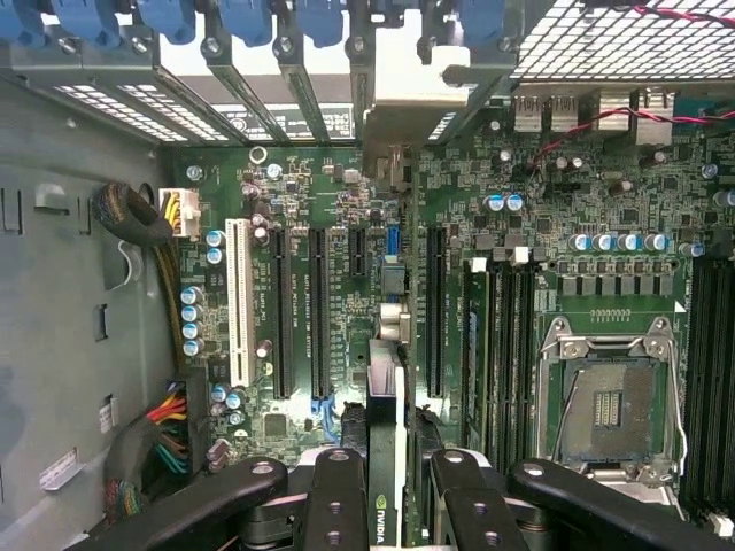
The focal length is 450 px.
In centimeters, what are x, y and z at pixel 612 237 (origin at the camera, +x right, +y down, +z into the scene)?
(13.1, -2.3, 23.9)

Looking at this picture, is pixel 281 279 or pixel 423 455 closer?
pixel 423 455

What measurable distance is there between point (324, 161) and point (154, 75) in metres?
0.112

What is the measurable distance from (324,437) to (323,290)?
0.081 m

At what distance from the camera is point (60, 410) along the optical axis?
15.9 centimetres

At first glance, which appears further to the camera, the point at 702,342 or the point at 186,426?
the point at 702,342

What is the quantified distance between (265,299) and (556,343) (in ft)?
0.518

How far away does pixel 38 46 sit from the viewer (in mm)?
124

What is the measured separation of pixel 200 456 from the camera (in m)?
0.231

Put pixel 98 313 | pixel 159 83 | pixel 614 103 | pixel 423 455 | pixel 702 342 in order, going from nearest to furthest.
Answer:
pixel 423 455 → pixel 159 83 → pixel 98 313 → pixel 614 103 → pixel 702 342

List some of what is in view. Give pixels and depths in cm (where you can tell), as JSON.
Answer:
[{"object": "silvery bracket", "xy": [396, 114]}, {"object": "blue latches", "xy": [247, 18], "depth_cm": 11.3}, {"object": "gpu", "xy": [381, 505]}, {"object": "socket", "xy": [608, 402], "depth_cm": 24.6}, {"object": "cables", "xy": [172, 449]}, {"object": "board", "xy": [345, 183], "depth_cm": 23.7}]

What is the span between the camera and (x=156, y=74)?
0.130 m

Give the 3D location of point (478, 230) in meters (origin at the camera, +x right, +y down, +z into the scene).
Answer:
(0.059, -0.027, 0.239)

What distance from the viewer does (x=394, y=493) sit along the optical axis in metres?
0.129

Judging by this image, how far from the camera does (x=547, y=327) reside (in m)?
0.243

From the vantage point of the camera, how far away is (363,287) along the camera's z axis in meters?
0.241

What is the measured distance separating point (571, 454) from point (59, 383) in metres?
0.246

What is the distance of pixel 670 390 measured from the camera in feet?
0.807
